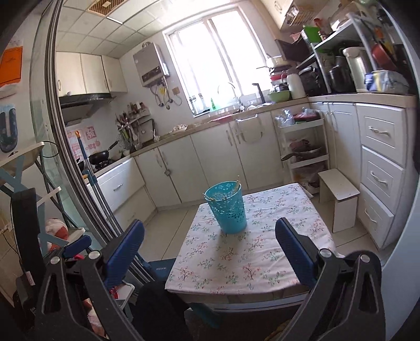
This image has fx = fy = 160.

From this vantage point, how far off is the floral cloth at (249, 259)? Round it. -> Roughly 42 cm
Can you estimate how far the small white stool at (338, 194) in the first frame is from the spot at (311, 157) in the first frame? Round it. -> Roughly 42 cm
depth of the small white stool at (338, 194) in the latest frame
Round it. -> Roughly 70 cm
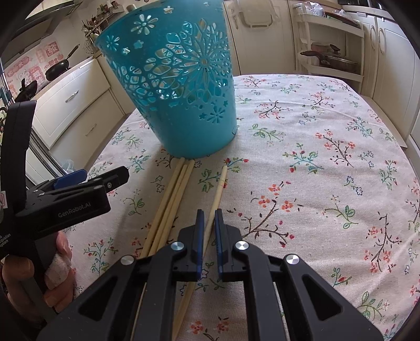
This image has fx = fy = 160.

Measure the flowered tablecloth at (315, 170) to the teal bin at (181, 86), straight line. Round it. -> Roughly 14 cm
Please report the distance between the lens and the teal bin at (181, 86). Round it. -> Roughly 11 cm
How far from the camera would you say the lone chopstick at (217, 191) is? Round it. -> Roughly 15 cm
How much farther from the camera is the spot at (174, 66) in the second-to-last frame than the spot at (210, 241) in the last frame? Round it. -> 153 cm
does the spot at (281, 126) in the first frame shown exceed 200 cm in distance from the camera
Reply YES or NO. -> NO
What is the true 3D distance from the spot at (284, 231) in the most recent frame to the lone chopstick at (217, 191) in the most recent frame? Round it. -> Roughly 7 cm
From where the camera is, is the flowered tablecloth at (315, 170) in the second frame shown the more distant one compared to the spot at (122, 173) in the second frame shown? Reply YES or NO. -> NO
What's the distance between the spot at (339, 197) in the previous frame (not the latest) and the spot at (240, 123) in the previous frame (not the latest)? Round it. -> Roughly 88 cm
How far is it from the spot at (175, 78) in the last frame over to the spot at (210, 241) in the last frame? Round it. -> Roughly 13 cm
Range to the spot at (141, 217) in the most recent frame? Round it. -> Roughly 15 cm
